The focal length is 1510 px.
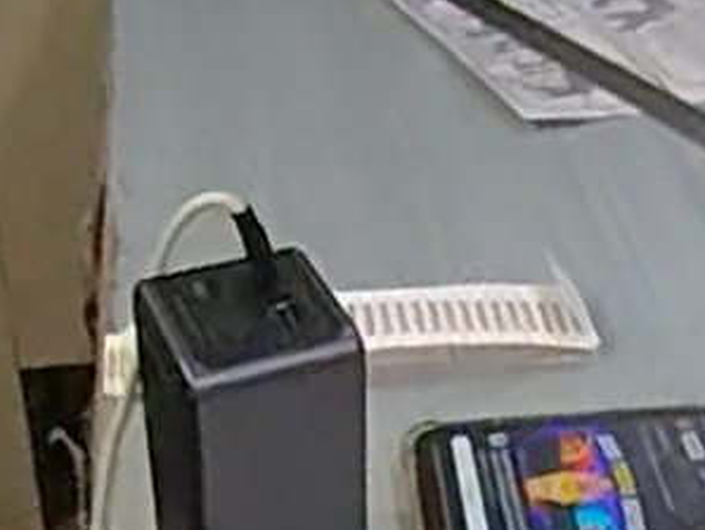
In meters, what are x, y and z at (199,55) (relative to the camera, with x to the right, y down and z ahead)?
(-0.117, -0.162, 1.191)

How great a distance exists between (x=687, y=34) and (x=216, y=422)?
564 mm

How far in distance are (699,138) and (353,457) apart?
1.256ft

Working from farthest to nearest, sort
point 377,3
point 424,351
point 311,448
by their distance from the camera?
1. point 377,3
2. point 424,351
3. point 311,448

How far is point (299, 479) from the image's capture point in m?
0.411

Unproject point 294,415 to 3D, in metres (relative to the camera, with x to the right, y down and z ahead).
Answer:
(-0.015, 0.039, 0.395)

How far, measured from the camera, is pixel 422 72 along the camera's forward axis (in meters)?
0.849

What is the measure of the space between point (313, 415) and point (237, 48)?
889 millimetres

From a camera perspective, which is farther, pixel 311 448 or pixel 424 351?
pixel 424 351

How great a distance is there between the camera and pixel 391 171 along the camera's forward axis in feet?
2.670

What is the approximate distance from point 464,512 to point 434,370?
8.6 centimetres

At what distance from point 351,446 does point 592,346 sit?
0.208m

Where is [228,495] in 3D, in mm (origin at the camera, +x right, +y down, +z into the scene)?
(-33, 61, 406)

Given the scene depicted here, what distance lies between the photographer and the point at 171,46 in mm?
1212

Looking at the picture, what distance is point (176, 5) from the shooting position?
119.8 centimetres

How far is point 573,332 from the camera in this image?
596 mm

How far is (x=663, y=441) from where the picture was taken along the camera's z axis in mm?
532

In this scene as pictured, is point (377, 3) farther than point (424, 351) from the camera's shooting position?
Yes

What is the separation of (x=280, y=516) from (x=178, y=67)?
2.722 ft

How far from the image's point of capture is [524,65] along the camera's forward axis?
82.2 centimetres

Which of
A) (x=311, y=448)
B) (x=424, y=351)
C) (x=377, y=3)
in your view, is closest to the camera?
(x=311, y=448)

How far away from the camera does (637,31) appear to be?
873 mm
